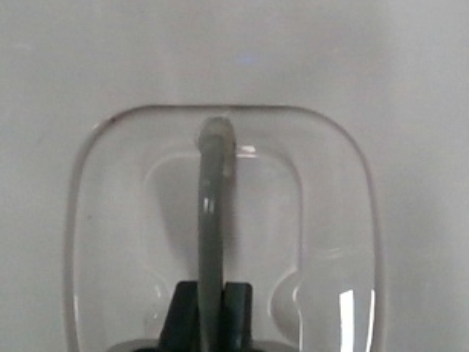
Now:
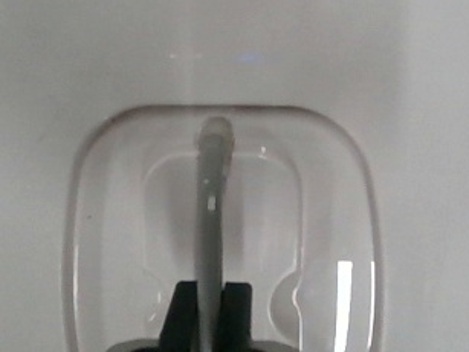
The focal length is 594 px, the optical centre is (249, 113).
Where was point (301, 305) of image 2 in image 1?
moved
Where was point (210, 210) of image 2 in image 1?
moved
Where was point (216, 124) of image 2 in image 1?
moved
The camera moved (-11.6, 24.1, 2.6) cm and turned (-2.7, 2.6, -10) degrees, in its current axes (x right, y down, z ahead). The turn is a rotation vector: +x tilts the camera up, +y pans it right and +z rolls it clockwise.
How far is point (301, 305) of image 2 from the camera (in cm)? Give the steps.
Match in image 1: it moved, so can't triangulate
Depth by eye ~ 17.7 cm
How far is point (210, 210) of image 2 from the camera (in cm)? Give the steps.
Match in image 1: it moved, so can't triangulate
Depth by eye ~ 16.1 cm
